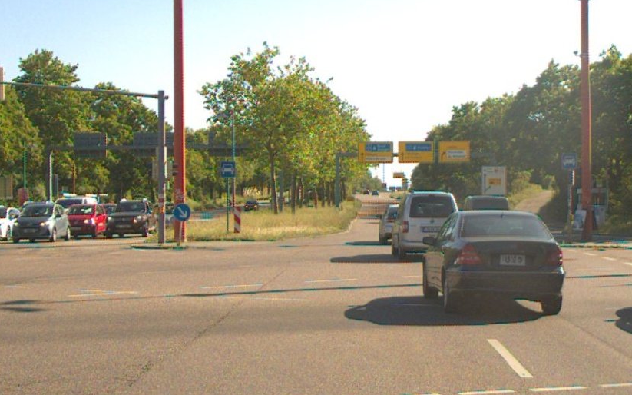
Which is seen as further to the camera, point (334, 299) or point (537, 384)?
point (334, 299)

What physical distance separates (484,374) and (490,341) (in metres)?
2.63

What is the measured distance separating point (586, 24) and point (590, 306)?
37.0 m

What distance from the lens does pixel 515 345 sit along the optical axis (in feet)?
45.0

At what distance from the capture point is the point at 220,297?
20.0 meters

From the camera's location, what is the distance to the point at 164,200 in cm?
4564

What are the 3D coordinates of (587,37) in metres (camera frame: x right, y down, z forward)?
(11.81, -6.65, 53.65)

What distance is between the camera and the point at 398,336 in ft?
47.3

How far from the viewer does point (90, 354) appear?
41.7ft

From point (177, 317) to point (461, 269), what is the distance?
390 cm

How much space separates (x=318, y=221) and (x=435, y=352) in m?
47.5

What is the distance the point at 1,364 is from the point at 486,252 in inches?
278

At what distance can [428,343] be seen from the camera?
13.7 metres

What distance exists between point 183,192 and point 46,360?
35.0 meters

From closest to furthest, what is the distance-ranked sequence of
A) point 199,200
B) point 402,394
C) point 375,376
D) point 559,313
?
point 402,394
point 375,376
point 559,313
point 199,200

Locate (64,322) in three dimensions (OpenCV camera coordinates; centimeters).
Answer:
(-326, 155, 1622)

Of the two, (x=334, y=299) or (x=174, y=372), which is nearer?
(x=174, y=372)

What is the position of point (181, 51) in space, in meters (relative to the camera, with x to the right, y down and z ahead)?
(-5.11, -5.28, 47.20)

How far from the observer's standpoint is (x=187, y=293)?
20.7m

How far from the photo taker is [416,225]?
33678 mm

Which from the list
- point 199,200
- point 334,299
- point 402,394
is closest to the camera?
point 402,394

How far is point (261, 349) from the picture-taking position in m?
13.2

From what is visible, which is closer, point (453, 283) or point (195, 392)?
point (195, 392)
